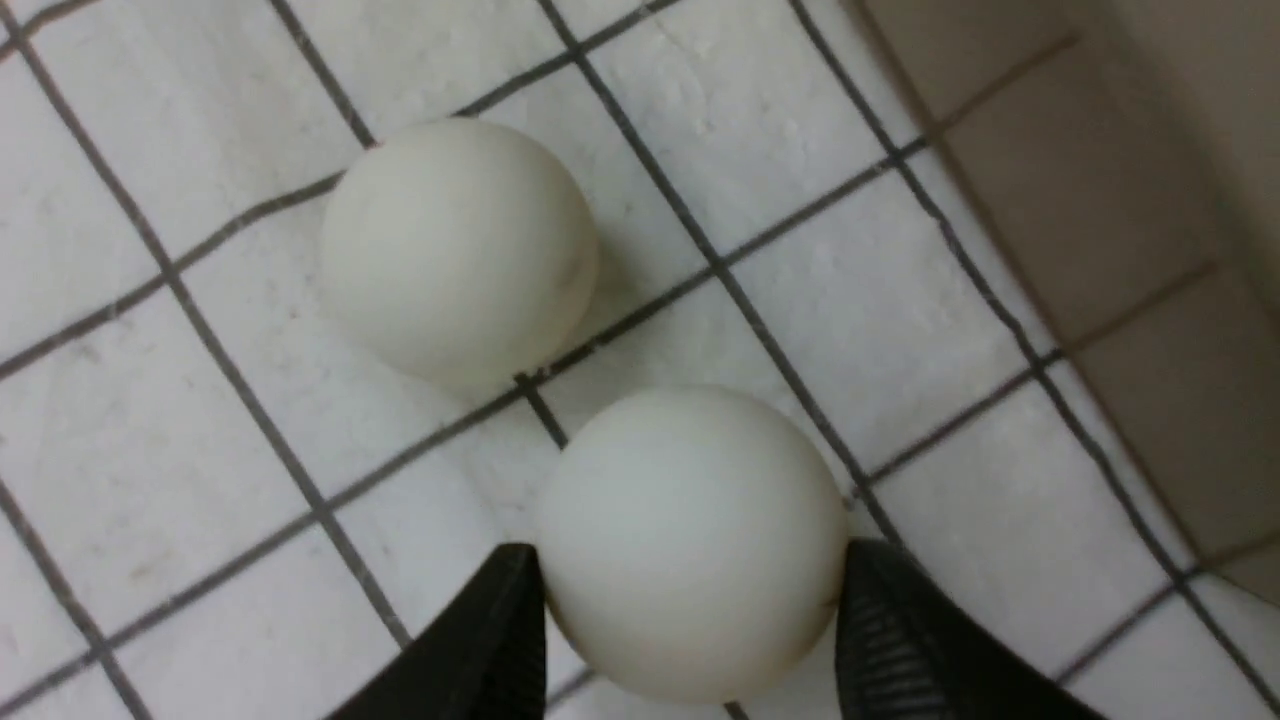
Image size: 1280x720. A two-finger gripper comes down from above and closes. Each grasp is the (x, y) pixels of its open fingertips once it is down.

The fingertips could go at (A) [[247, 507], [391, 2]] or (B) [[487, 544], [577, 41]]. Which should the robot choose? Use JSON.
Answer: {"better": "B", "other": "slips"}

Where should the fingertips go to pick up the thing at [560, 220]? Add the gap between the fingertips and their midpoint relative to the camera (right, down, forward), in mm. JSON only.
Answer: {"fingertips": [[279, 340], [646, 212]], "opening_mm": 61, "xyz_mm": [-31, -16, 146]}

